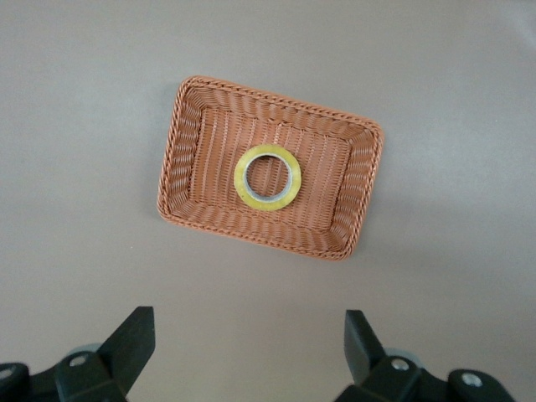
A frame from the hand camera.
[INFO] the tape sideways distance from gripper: 0.5 inches right
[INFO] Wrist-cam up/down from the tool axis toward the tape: up
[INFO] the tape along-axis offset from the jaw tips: 15.3 inches
